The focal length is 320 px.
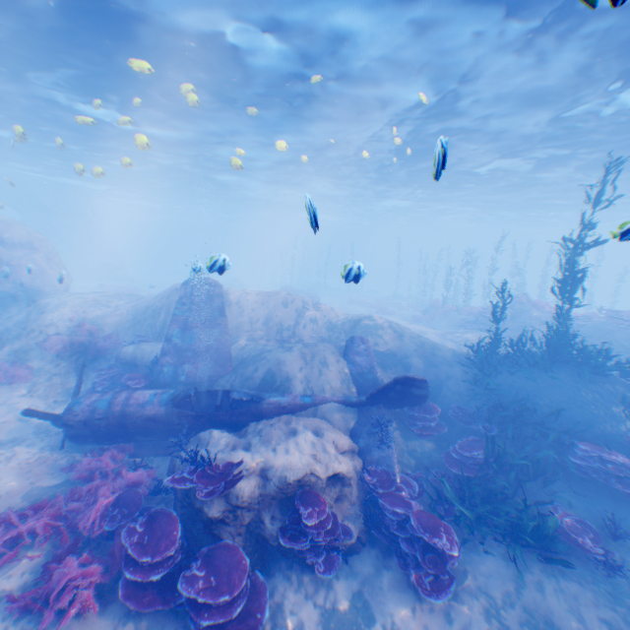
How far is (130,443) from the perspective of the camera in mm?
9188

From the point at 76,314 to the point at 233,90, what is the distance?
13.8m

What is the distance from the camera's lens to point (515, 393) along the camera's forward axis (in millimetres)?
10531

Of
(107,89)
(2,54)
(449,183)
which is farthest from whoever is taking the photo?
(449,183)

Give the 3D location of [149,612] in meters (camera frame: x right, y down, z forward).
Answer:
(-2.98, 5.35, 5.66)

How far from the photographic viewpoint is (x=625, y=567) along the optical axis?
6613 mm

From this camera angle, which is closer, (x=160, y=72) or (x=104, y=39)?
(x=104, y=39)

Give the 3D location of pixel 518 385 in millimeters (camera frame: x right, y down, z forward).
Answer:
(6872, 2379, 10648)

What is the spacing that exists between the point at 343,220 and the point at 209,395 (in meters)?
56.7

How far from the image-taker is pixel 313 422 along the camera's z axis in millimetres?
9016

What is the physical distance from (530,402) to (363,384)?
518 cm

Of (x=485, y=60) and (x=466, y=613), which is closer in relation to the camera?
(x=466, y=613)

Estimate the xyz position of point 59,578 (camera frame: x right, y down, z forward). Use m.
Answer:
(-4.51, 4.65, 5.56)

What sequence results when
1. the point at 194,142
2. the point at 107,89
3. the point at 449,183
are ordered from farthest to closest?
the point at 449,183 > the point at 194,142 > the point at 107,89

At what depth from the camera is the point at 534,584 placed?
21.3 ft

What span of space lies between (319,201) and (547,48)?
33.6 metres

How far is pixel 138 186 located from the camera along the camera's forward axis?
41031 mm

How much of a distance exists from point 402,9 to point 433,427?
12.9m

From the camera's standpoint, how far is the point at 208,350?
11.9 meters

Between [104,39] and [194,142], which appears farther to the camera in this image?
[194,142]

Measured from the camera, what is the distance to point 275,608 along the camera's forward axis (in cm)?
612

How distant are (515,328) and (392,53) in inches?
677

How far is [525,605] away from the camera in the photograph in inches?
244
